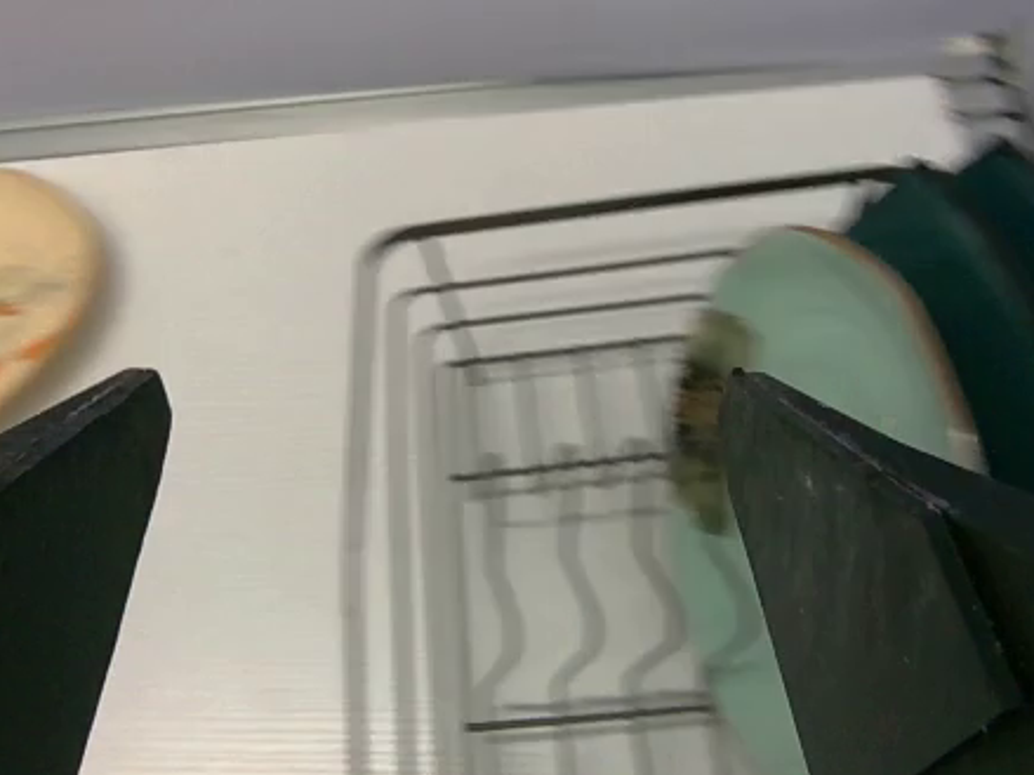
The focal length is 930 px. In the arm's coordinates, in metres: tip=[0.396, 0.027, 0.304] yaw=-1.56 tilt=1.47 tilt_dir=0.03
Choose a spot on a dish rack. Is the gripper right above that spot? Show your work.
Dish rack: at (526, 689)
Spot straight below the gripper: (546, 712)
Offset right in the image ≈ -0.008 m
Offset up in the image ≈ 0.009 m
Image right, in the arm's axes = (cos(yaw), sin(yaw)) = (cos(-1.56), sin(-1.56)) = (0.011, -1.000)
Image up, in the arm's axes = (-sin(yaw), cos(yaw)) = (1.000, 0.011)
Move = offset right * image right + offset up * image up = -0.008 * (0.011, -1.000) + 0.009 * (1.000, 0.011) = (0.009, 0.008) m
Target = tip + move = (0.396, 0.027) + (0.009, 0.008) = (0.405, 0.035) m
Distance to move = sqrt(0.009^2 + 0.008^2) = 0.012 m
Lined up (within 0.02 m)? 0.012 < 0.02, so yes
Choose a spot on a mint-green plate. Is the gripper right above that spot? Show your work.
Mint-green plate: at (834, 323)
Spot straight below the gripper: (546, 712)
Offset right in the image ≈ 0.108 m
Offset up in the image ≈ 0.089 m
Image right, in the arm's axes = (cos(yaw), sin(yaw)) = (cos(-1.56), sin(-1.56)) = (0.011, -1.000)
Image up, in the arm's axes = (-sin(yaw), cos(yaw)) = (1.000, 0.011)
Move = offset right * image right + offset up * image up = 0.108 * (0.011, -1.000) + 0.089 * (1.000, 0.011) = (0.090, -0.107) m
Target = tip + move = (0.396, 0.027) + (0.090, -0.107) = (0.486, -0.080) m
Distance to move = sqrt(0.090^2 + (-0.107)^2) = 0.140 m
Lined up (within 0.02 m)? 0.140 >= 0.02, so no
